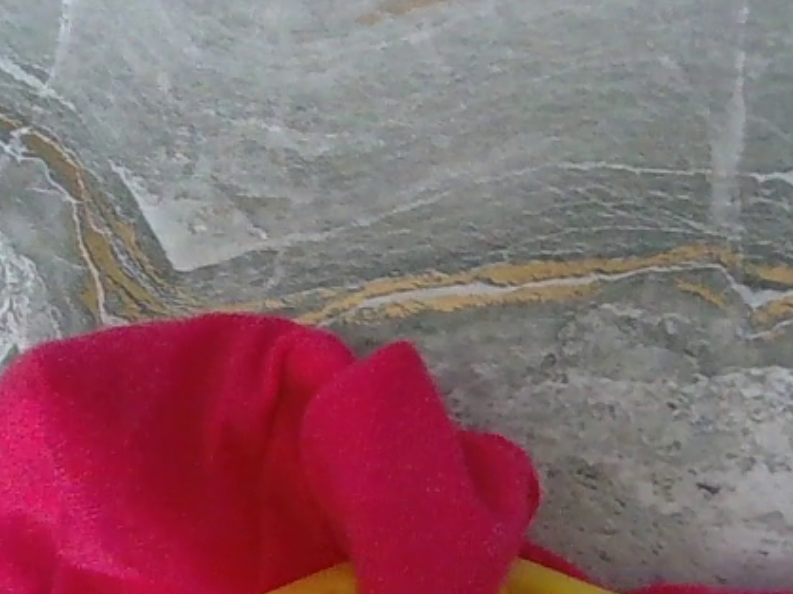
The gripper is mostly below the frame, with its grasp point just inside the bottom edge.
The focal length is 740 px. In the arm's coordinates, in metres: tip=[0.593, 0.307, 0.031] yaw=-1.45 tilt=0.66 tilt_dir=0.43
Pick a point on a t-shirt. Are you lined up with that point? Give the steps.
T-shirt: at (406, 520)
Going straight down, the gripper lands at: (426, 592)
Error right in the picture ≈ 0.003 m
Error up in the picture ≈ 0.011 m
Picture right, in the arm's axes = (cos(yaw), sin(yaw)) = (cos(-1.45), sin(-1.45)) = (0.121, -0.993)
Picture up, in the arm's axes = (-sin(yaw), cos(yaw)) = (0.993, 0.121)
Move = error right · picture right + error up · picture up = 0.003 · (0.121, -0.993) + 0.011 · (0.993, 0.121) = (0.011, -0.002) m
Target = tip + move = (0.593, 0.307) + (0.011, -0.002) = (0.604, 0.305) m
Distance to move = √(0.011² + (-0.002)²) = 0.011 m
Lined up (within 0.02 m)? 0.011 < 0.02, so yes
